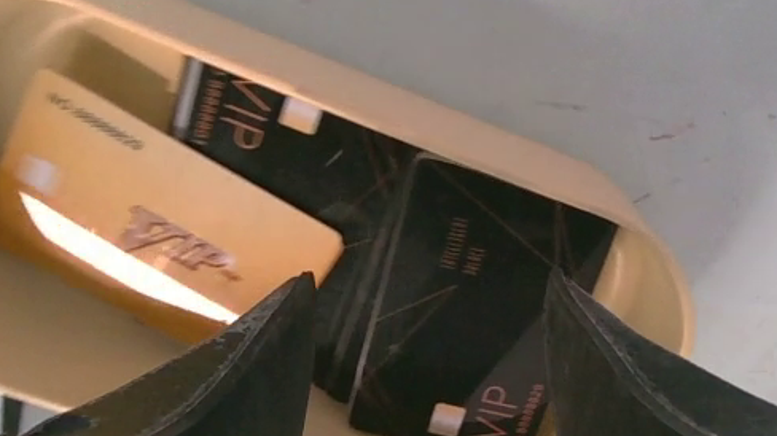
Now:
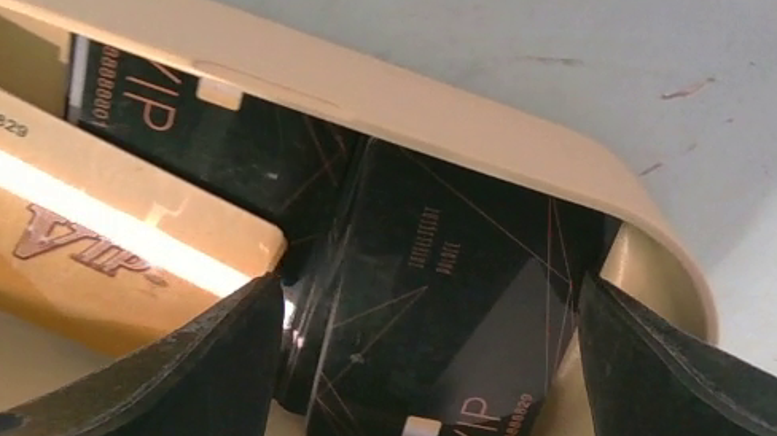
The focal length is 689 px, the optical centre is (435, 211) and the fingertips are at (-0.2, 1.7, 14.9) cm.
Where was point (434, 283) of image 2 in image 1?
[462, 283]
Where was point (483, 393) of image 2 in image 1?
[501, 383]
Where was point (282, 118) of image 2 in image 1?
[347, 141]
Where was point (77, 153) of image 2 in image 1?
[178, 165]
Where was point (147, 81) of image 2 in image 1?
[241, 109]
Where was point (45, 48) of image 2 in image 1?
[158, 81]
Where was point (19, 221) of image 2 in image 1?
[123, 221]
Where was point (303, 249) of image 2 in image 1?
[354, 252]
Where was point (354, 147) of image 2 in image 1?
[402, 166]
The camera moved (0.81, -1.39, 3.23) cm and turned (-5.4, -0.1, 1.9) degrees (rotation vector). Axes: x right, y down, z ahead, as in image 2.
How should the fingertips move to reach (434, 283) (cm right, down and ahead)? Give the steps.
Match in image 1: (462, 283)
Lens distortion: small
Without the rotation = (462, 283) rotated by (5.4, 0.1, -1.9) degrees = (464, 217)
Shift in y = 217 - 283 = -66 px
Pixels from centre = 217 - 211 = 6 px
Depth = (focal length × move down - pixels from centre × move ahead) / shift = (689 × (-1.39) - 6 × 3.23) / (-66) = (-957.71 - 19.38) / (-66) = -977.09 / (-66) = 14.8 cm
Right of the camera = (x - centre x) × depth / focal length = (434 - 435) × 14.8 / 689 = 0.0 cm
Down from the camera = (y - centre y) × depth / focal length = (283 - 211) × 14.8 / 689 = 1.5 cm
Offset = (right, down, depth) - fingertips = (0.0, 1.5, 14.8) - (-0.2, 1.7, 14.9) = (0.2, -0.2, -0.1) cm
Between the fingers? yes
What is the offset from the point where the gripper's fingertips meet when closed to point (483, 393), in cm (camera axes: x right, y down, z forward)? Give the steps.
Match in image 1: (501, 383)
Lens distortion: small
Without the rotation = (501, 383) rotated by (5.4, 0.1, -1.9) degrees = (505, 313)
Shift in y = 313 - 393 = -80 px
Pixels from centre = 313 - 211 = 102 px
Depth = (focal length × move down - pixels from centre × move ahead) / shift = (689 × (-1.39) - 102 × 3.23) / (-80) = (-957.71 - 329.46) / (-80) = -1287.17 / (-80) = 16.1 cm
Right of the camera = (x - centre x) × depth / focal length = (483 - 435) × 16.1 / 689 = 1.1 cm
Down from the camera = (y - centre y) × depth / focal length = (393 - 211) × 16.1 / 689 = 4.3 cm
Offset = (right, down, depth) - fingertips = (1.1, 4.3, 16.1) - (-0.2, 1.7, 14.9) = (1.3, 2.6, 1.2) cm
Between the fingers? no
